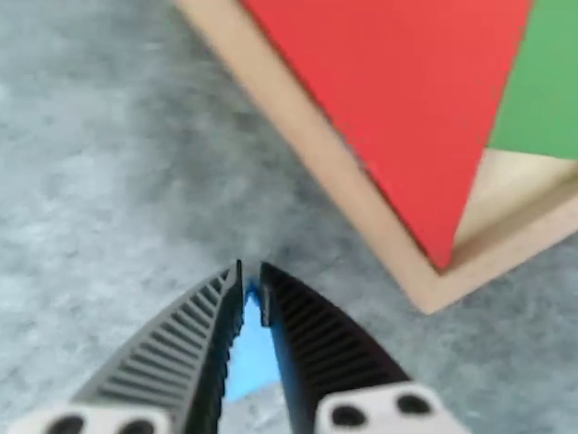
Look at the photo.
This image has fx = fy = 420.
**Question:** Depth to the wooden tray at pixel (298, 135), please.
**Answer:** about 0.105 m

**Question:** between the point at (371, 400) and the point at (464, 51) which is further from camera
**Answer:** the point at (464, 51)

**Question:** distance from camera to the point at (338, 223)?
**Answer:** about 0.129 m

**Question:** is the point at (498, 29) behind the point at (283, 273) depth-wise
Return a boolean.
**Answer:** false

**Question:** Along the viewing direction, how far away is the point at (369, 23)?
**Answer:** about 0.094 m

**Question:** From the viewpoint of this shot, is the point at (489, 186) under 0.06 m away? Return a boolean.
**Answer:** false

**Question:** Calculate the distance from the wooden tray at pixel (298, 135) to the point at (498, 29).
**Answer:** about 0.050 m

